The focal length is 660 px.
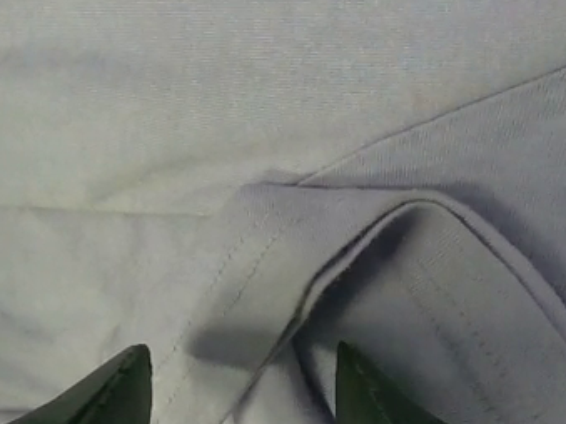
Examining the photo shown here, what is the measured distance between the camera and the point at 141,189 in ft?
0.625

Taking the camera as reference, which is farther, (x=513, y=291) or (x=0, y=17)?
(x=0, y=17)

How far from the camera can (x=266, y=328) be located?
151mm

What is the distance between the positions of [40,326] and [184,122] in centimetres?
11.4

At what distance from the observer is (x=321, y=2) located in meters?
0.139

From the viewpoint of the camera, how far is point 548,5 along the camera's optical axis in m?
0.120

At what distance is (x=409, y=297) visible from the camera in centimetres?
14.2

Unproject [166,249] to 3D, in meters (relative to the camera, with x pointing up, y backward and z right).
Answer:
(-0.011, -0.192, -0.034)

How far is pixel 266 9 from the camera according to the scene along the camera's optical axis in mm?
147

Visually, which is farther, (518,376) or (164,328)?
(164,328)

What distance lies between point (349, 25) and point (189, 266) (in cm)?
7.6

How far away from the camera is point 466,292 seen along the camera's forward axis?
13.3 centimetres

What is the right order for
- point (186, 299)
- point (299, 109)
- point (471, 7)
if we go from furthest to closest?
point (186, 299) > point (299, 109) > point (471, 7)

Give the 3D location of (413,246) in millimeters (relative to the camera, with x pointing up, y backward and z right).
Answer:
(-7, -138, 27)

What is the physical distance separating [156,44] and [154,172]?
0.035 metres

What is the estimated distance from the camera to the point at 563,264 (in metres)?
0.132

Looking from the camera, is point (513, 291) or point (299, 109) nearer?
point (513, 291)

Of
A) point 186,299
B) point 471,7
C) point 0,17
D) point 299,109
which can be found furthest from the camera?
point 0,17

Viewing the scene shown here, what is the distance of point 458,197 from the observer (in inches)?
5.49

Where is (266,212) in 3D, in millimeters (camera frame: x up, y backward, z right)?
(0, -154, -4)

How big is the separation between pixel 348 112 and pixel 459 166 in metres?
0.026

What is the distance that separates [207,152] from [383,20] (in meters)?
0.059
